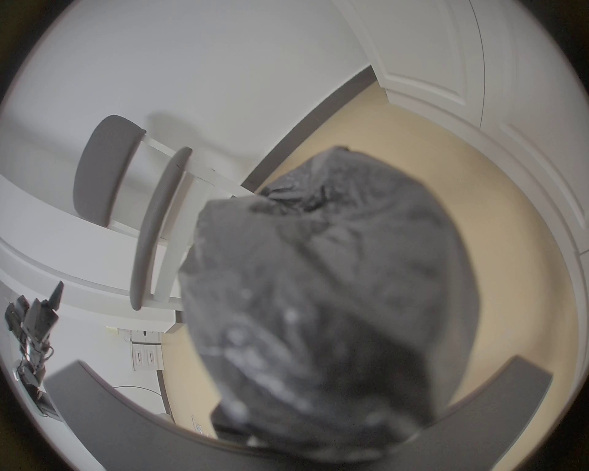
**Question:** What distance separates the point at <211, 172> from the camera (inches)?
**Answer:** Approx. 10.9 inches.

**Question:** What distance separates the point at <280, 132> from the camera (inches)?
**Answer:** Approx. 26.2 inches.

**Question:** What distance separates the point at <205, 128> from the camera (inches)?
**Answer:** Approx. 21.0 inches.

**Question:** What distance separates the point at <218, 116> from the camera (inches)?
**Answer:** Approx. 20.3 inches.

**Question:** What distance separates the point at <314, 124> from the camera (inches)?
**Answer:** Approx. 26.7 inches.

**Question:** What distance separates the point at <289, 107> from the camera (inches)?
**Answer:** Approx. 22.9 inches.

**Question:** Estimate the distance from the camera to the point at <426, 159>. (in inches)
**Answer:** Approx. 13.9 inches.

